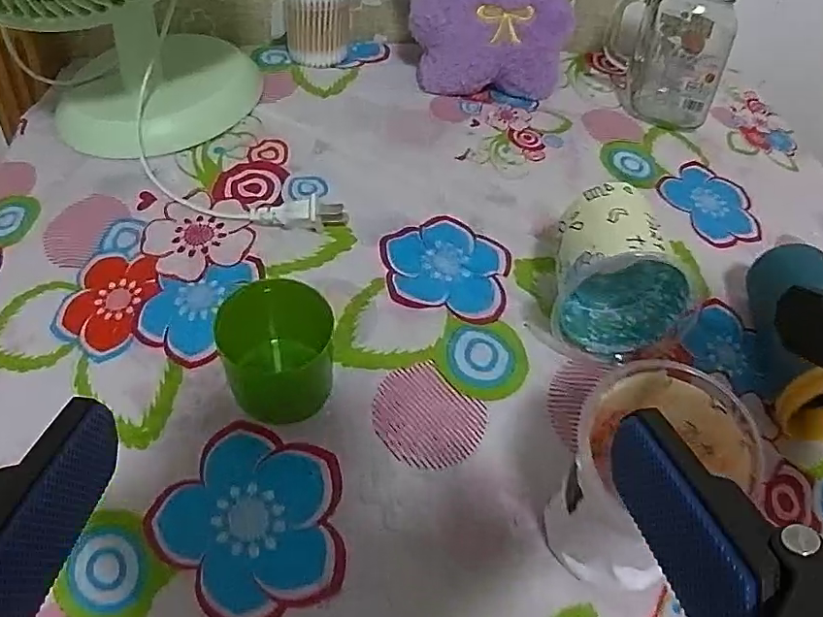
The width of the green cup at x=276, y=324 is 5.2 centimetres.
